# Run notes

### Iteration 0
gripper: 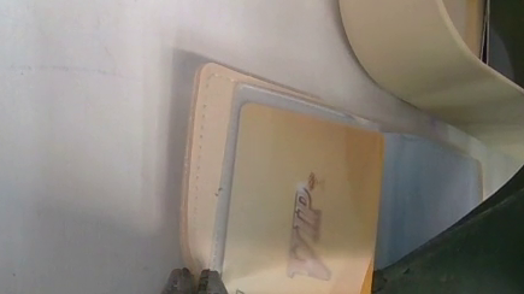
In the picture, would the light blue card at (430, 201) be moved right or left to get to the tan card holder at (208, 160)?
left

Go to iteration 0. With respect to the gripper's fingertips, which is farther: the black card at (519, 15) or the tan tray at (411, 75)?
the black card

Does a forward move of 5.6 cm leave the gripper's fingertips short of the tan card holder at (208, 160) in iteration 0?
no


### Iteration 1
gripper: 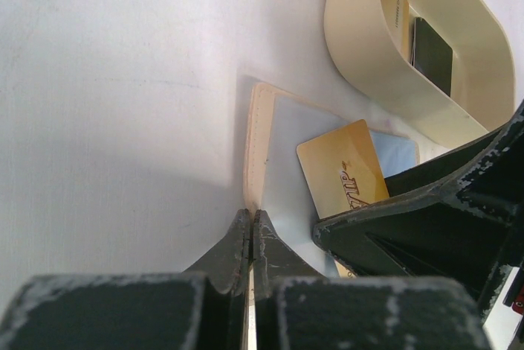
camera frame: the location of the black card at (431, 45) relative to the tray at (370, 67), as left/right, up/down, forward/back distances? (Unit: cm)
right by 8.0 cm / up by 4.7 cm / forward by 8.0 cm

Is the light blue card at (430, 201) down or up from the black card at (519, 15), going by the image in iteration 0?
down

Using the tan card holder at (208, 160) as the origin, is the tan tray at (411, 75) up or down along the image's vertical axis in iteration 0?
up

